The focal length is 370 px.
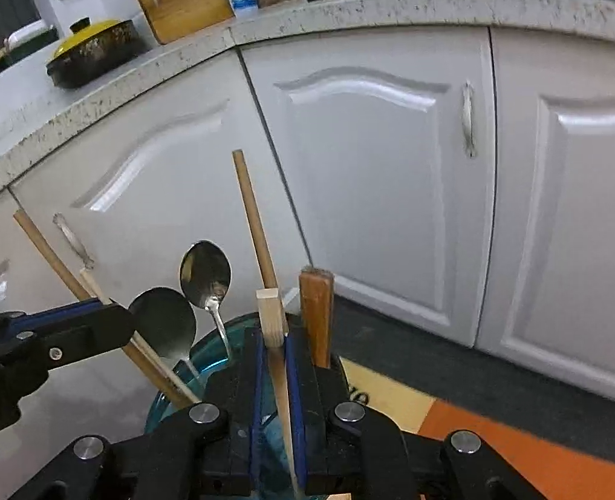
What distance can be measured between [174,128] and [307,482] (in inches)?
23.78

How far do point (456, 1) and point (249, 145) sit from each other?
482mm

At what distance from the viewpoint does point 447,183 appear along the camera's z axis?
0.554 metres

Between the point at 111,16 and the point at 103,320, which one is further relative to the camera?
the point at 111,16

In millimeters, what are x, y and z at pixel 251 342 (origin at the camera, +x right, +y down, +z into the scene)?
(-17, 28, 111)

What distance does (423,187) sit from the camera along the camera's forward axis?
593 millimetres

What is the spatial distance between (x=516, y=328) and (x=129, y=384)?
0.767 meters

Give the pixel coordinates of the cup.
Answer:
(213, 364)

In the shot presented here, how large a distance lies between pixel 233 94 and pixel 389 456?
68.1 centimetres

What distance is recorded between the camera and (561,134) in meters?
0.379

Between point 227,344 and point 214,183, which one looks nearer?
point 227,344

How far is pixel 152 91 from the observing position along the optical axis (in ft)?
1.678

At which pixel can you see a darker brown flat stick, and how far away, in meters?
(315,318), 0.121 meters

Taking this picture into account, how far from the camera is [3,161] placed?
347 millimetres

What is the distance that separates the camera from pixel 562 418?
60.0cm

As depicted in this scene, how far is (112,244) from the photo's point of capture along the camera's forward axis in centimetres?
53.5

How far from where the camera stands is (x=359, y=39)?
1.541ft

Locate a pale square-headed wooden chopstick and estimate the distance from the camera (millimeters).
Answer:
(273,321), 117 millimeters

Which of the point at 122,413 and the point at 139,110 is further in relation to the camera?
the point at 122,413

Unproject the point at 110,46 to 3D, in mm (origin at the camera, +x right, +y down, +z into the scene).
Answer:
(-439, -470, 674)
